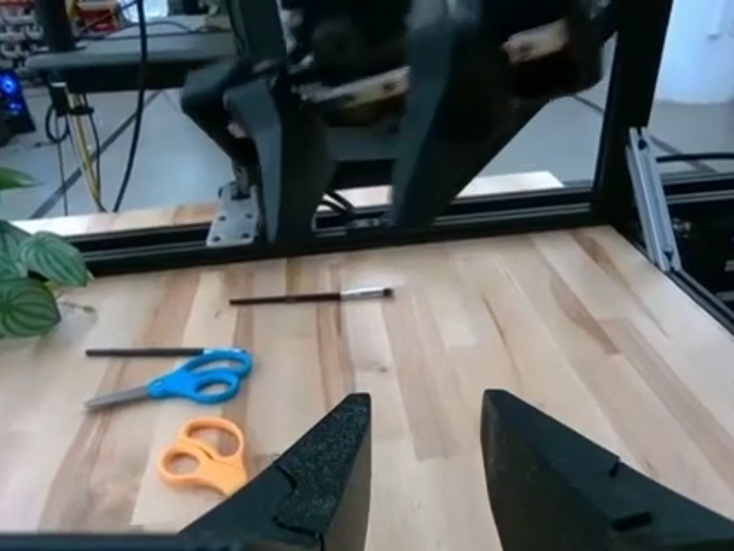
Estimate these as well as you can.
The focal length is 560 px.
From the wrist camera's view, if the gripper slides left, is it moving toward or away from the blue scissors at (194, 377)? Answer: toward
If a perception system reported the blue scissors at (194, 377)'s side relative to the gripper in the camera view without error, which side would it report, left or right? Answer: left
